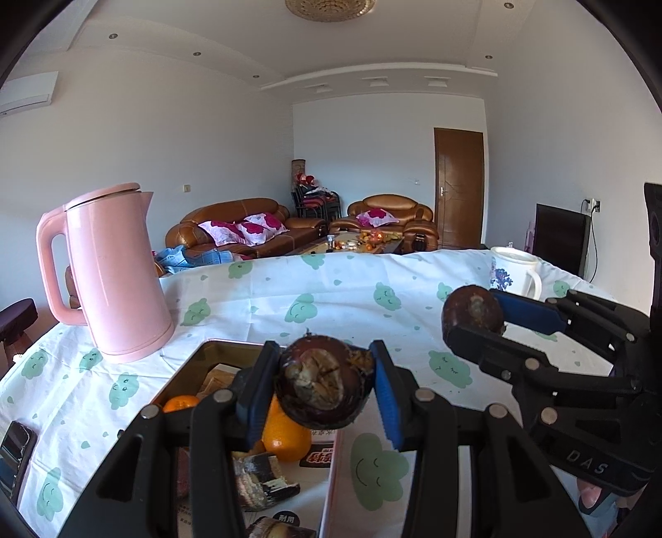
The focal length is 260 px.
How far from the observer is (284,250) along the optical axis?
2.686 metres

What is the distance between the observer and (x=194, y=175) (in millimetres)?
2514

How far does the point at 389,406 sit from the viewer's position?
0.078 m

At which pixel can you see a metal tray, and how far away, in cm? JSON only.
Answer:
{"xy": [223, 347], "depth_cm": 24.6}

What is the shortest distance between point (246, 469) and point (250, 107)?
13.964ft

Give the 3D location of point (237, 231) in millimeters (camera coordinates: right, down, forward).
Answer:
(-888, -528, 2452)

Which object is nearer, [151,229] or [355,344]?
[355,344]

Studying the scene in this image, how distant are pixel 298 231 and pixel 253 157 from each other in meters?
1.467

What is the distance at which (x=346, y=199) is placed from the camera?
14.304 feet

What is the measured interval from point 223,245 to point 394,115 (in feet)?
11.792

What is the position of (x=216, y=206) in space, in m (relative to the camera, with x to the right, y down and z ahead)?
(-1.268, -0.903, 2.691)

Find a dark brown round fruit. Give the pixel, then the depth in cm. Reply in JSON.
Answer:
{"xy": [325, 387], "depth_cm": 9.1}

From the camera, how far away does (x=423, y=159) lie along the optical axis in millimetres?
3661

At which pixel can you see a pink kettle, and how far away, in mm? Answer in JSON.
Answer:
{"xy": [113, 272], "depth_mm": 239}

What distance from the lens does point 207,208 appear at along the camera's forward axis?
257.7 centimetres

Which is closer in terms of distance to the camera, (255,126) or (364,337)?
(364,337)

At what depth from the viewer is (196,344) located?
304 millimetres

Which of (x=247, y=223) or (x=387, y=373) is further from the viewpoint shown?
(x=247, y=223)

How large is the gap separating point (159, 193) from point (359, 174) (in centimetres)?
322.7

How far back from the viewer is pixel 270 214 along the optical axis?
3.378m

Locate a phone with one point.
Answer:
(15, 455)
